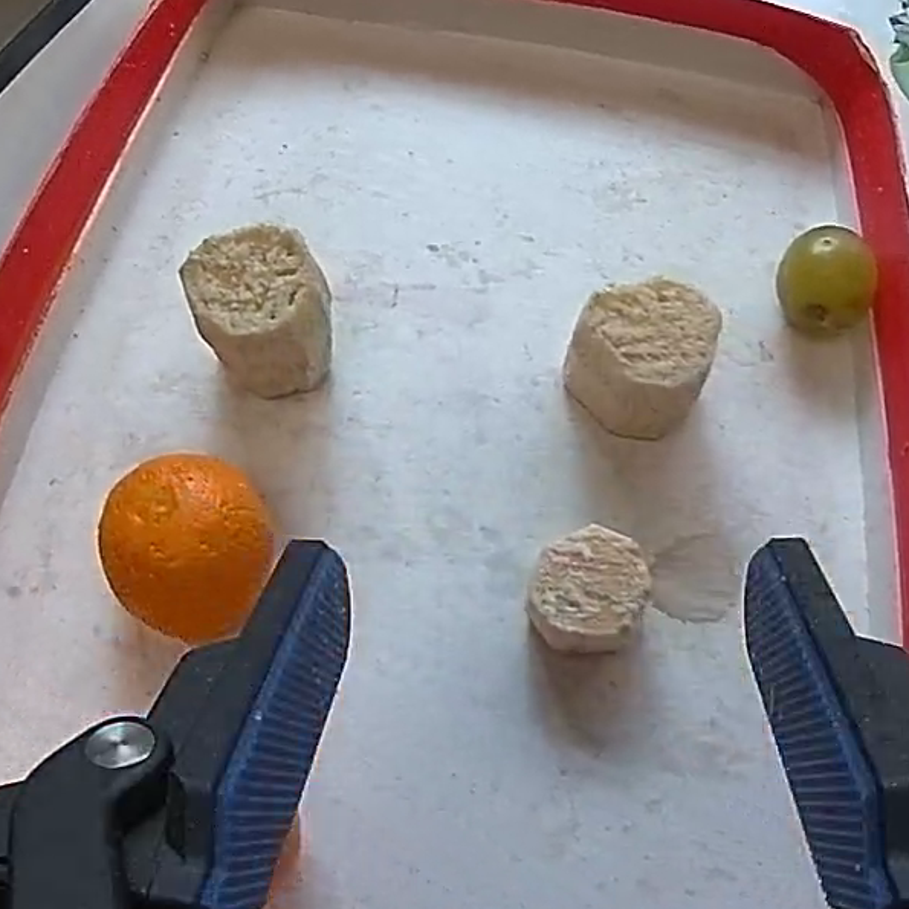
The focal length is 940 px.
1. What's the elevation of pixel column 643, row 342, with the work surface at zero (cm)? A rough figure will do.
It's 3 centimetres up.
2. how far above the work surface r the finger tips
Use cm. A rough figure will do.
The tips are 6 centimetres up.
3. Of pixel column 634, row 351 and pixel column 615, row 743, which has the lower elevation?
It's pixel column 615, row 743.
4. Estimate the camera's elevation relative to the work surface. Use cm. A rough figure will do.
It's 19 centimetres up.
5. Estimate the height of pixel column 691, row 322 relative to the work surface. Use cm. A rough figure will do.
It's 3 centimetres up.
